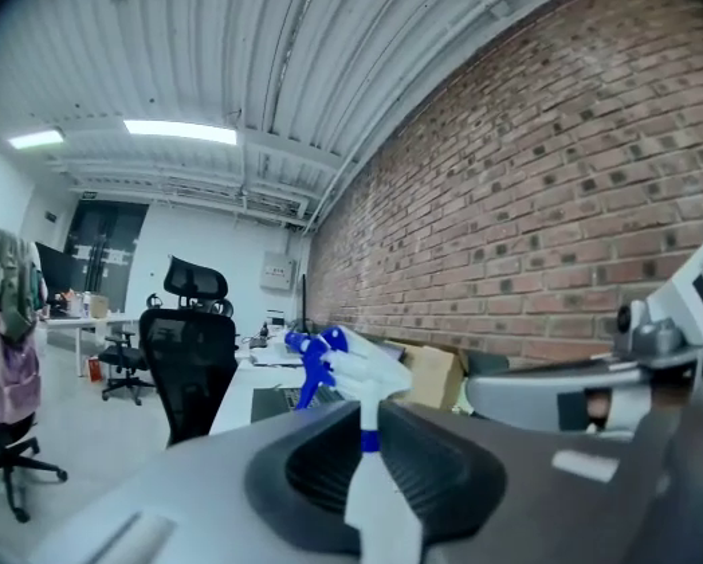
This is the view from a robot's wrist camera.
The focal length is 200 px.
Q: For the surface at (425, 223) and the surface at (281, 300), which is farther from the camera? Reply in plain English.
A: Comparing the surface at (281, 300) and the surface at (425, 223), the more distant object is the surface at (281, 300).
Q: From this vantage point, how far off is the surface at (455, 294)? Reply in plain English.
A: The range from the camera to the surface at (455, 294) is 651 millimetres.
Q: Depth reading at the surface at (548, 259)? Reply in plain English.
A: Along the camera's viewing axis, the surface at (548, 259) is 389 millimetres out.
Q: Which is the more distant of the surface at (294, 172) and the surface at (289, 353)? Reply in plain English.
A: Looking at the surface at (294, 172) and the surface at (289, 353), the one further back is the surface at (294, 172).
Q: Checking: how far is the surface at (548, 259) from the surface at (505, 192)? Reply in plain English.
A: A string stretched from the surface at (548, 259) to the surface at (505, 192) would measure 265 millimetres.
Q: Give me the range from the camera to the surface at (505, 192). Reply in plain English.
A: Seen from the camera, the surface at (505, 192) lies at a depth of 526 millimetres.
